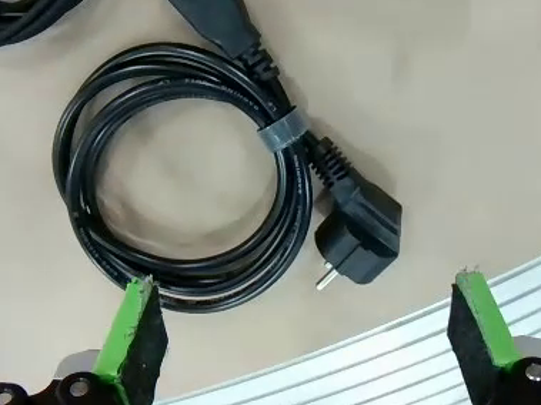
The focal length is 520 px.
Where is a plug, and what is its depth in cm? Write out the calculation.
Position in the image: (357, 238)
Edges: (331, 213), (401, 210)
Apparent size = sqrt((401 - 331)^2 + (213 - 210)^2) = 70 px
True size: about 3.2 cm
Depth = focal length * true size / apparent size = 520 * 3.2 / 70 = 23.8 cm
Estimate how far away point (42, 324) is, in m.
0.28
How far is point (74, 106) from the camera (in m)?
0.22
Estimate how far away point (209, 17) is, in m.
0.20
